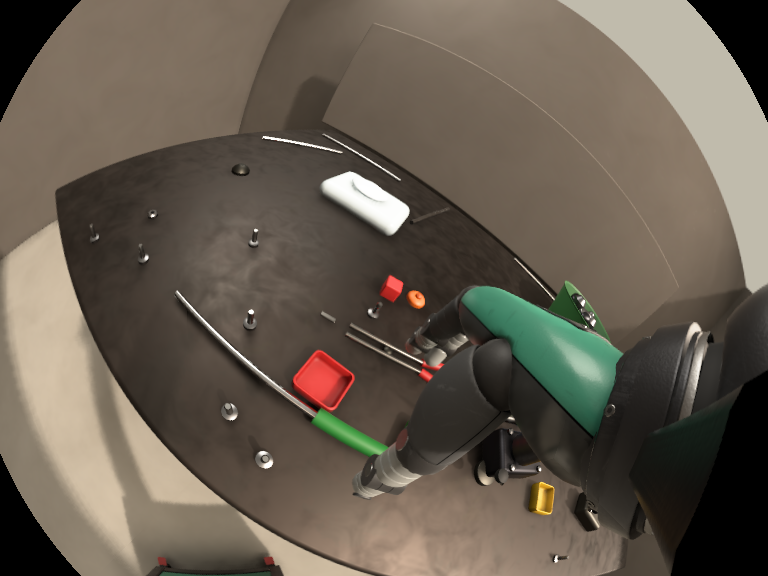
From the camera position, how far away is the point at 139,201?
0.35m

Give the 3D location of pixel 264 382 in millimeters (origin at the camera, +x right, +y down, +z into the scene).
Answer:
(-157, 124, 290)

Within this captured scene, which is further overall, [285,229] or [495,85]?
[495,85]

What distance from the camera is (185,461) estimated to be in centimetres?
17.9

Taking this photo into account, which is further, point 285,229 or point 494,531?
point 285,229

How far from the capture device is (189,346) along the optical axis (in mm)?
271

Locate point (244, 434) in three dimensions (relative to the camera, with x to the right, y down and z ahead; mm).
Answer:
(-173, 182, 242)

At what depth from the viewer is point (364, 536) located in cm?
21.1

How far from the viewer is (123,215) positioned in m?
0.30

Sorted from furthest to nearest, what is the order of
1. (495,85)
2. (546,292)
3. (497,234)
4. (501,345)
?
(497,234) → (546,292) → (495,85) → (501,345)

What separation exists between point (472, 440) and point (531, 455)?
14.32 inches

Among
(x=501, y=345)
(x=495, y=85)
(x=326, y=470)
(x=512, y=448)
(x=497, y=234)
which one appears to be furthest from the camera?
(x=497, y=234)

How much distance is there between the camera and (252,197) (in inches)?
21.19

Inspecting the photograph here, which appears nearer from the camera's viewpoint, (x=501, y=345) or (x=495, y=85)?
(x=501, y=345)

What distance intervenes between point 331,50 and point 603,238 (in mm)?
2105

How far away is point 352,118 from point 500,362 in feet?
5.10

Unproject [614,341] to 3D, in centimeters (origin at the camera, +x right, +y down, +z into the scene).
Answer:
(161.3, 37.4, 121.2)

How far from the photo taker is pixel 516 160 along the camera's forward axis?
1.04 meters

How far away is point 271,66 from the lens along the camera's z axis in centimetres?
134.8

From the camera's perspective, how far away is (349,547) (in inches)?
7.60

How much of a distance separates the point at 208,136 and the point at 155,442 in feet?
7.30

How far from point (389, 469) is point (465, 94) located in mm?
1421

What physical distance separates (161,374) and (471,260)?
935 millimetres
